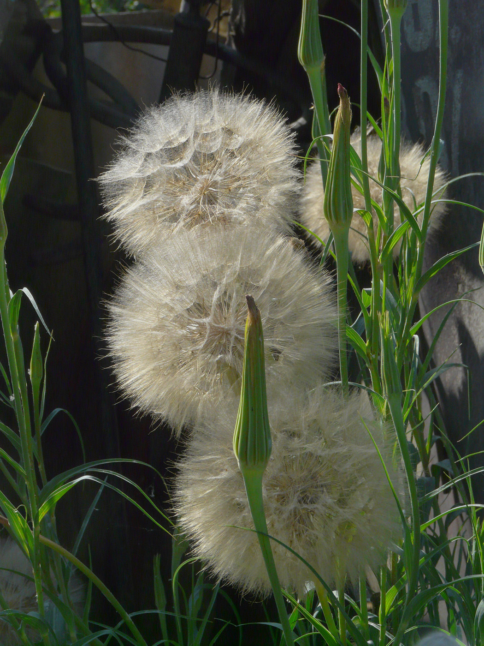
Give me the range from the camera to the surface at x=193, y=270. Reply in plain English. I'd estimate 350mm.
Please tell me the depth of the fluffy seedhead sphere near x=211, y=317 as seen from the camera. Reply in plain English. Roughly 349mm.
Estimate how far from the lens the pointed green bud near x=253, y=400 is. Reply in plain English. About 262mm.
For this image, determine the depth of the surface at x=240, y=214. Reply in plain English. Around 379mm.
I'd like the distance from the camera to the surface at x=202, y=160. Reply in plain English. Roughly 407mm.
